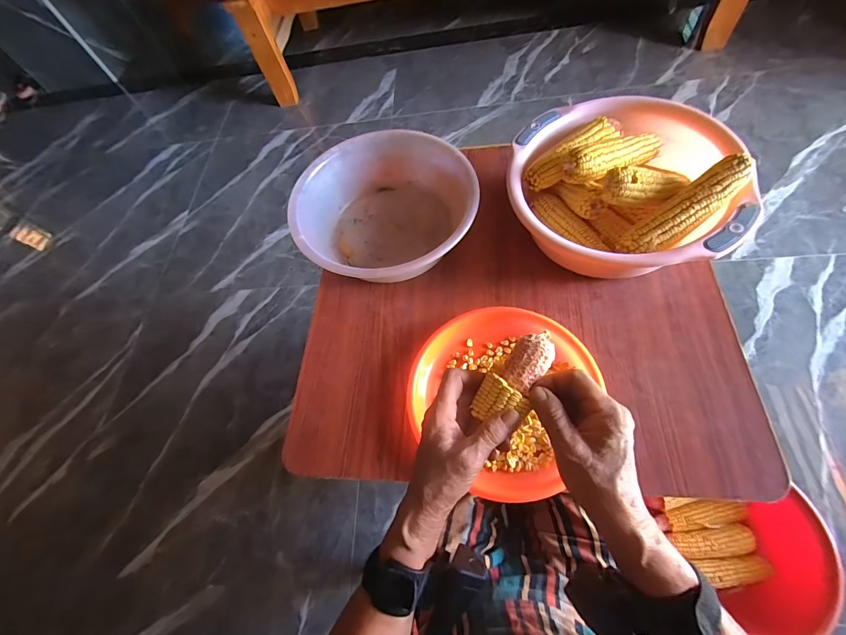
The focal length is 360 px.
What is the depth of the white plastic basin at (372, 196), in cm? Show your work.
Edges: (288, 205), (479, 205)
Physical size ≈ 30.6 cm
Apparent size = 479 - 288 = 191 px
Distance = focal length * physical size / apparent size = 360 * 30.6 / 191 = 57.7 cm
